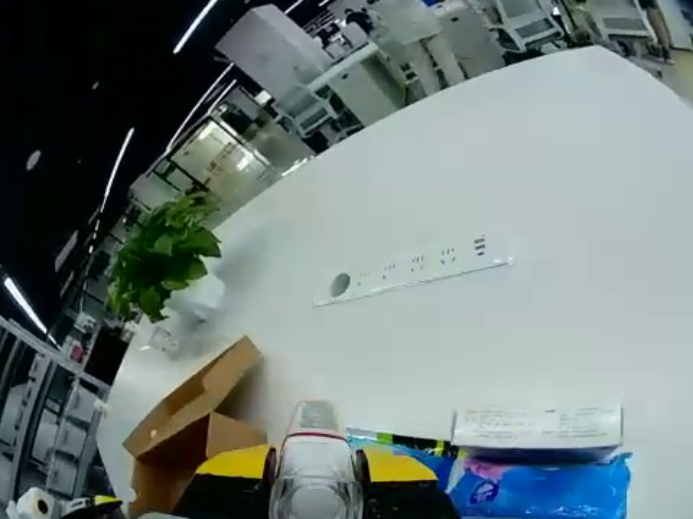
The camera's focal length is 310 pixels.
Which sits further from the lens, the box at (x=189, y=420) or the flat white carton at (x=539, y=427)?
The box
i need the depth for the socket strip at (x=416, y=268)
37.7 cm
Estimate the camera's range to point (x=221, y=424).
29.5 cm
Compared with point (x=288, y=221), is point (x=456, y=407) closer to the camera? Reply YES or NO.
YES
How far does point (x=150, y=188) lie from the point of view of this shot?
540.4 cm
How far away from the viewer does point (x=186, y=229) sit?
61.6 cm
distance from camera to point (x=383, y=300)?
37.8 cm
